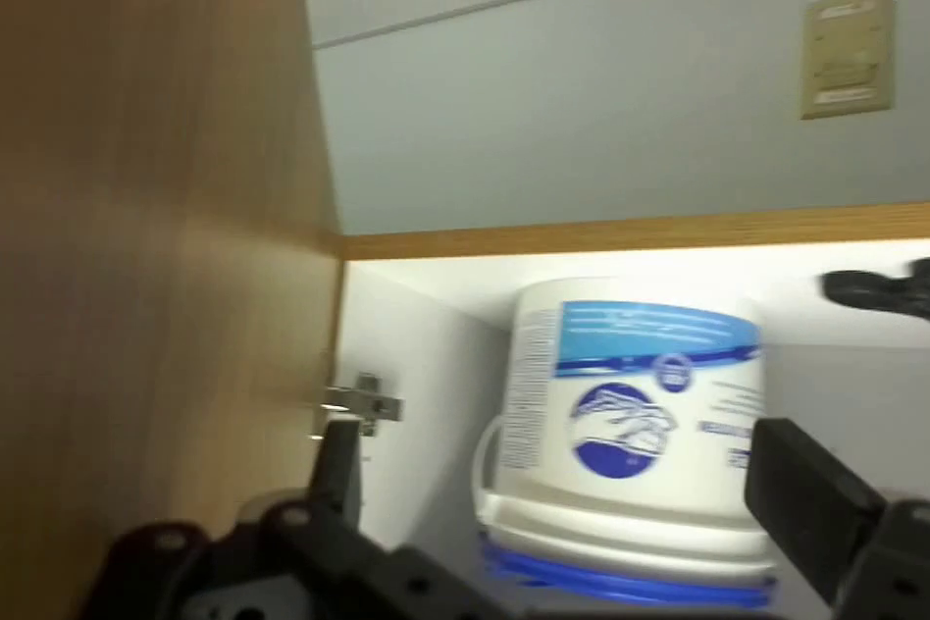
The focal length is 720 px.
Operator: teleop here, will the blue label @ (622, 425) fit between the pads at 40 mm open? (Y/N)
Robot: N
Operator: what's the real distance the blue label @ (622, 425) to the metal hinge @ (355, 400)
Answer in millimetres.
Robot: about 173 mm
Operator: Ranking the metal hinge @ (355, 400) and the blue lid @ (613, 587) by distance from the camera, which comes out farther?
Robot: the metal hinge
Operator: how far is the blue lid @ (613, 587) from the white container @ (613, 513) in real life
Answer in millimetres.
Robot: about 42 mm
